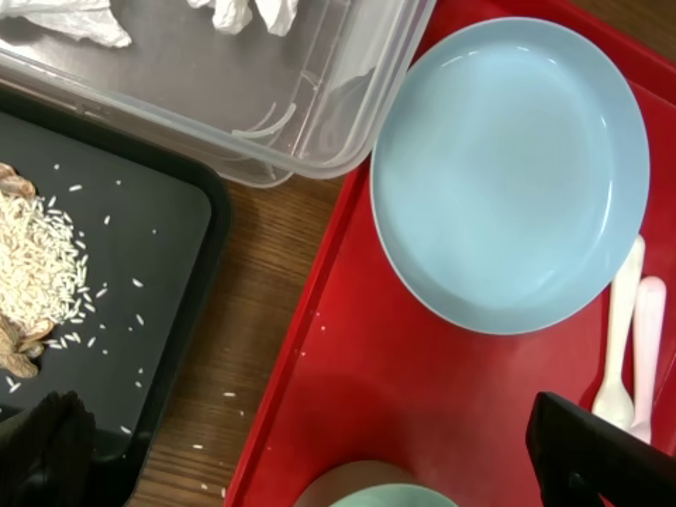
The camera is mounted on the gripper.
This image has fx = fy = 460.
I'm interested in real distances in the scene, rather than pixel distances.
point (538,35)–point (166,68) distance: 21.8 cm
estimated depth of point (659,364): 34.4 cm
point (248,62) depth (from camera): 24.6 cm
